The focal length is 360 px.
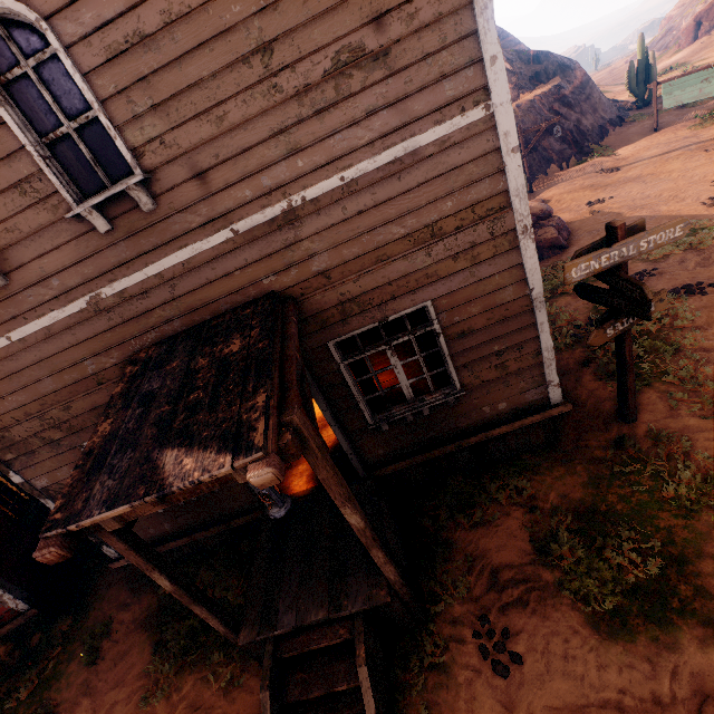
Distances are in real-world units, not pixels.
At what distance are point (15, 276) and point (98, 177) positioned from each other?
7.85 metres

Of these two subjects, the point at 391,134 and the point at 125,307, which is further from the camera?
the point at 125,307

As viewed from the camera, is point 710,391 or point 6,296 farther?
point 710,391

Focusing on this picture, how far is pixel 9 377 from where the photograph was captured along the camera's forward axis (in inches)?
183

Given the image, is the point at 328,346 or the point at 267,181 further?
the point at 328,346

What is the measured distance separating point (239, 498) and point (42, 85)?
561cm

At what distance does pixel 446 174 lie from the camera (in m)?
3.80

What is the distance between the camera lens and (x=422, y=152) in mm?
3682

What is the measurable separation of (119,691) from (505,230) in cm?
823

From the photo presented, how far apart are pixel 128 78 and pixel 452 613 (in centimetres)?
683

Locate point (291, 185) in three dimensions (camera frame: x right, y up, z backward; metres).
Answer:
(-0.69, 1.81, -3.77)

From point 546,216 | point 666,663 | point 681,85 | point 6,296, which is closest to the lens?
point 666,663

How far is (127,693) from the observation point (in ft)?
16.8

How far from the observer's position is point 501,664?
3.94 meters

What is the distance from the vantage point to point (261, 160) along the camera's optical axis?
3637 millimetres

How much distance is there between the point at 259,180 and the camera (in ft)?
12.2

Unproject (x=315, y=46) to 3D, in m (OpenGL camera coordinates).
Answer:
(-0.38, 2.81, -3.23)

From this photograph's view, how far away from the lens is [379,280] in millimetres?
4293

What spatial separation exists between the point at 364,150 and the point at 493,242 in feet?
5.86

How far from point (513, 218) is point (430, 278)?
1.12m

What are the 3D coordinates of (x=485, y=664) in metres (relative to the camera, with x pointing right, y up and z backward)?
(1.46, -3.47, -4.04)

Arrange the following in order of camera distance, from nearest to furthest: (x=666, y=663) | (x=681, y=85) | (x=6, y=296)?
(x=666, y=663)
(x=6, y=296)
(x=681, y=85)

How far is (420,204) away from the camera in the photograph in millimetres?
3916
